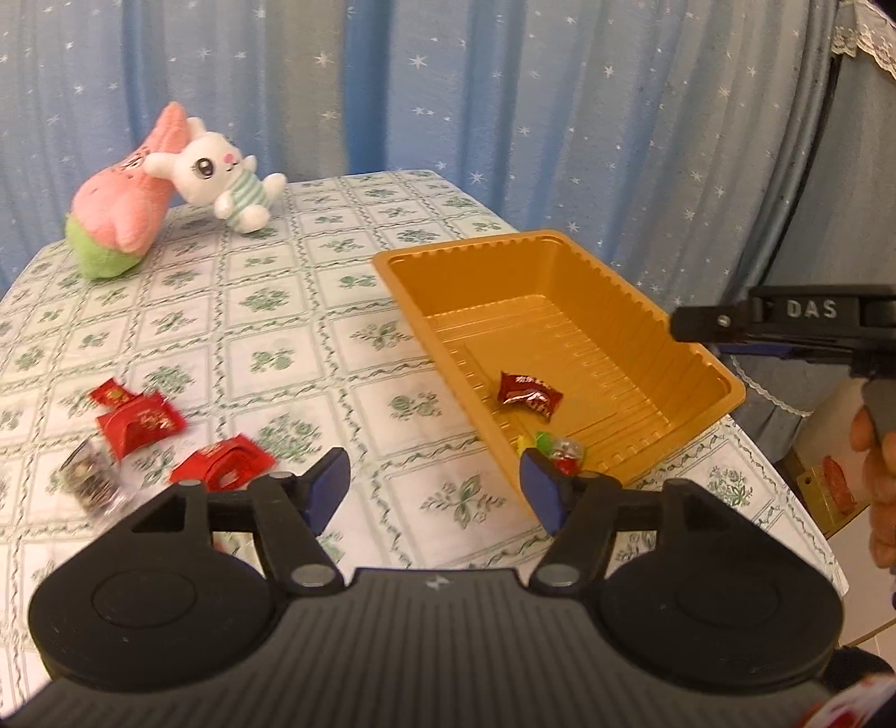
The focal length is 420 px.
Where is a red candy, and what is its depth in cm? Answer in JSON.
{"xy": [527, 390], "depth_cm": 31.4}
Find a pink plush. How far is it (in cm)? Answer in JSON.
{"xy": [119, 208], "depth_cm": 35.6}
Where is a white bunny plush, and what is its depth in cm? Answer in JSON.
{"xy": [210, 173], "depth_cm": 42.6}
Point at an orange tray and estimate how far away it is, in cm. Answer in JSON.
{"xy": [521, 302], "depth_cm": 42.8}
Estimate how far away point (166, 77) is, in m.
0.530
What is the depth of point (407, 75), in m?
0.656
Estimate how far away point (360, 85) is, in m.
0.658
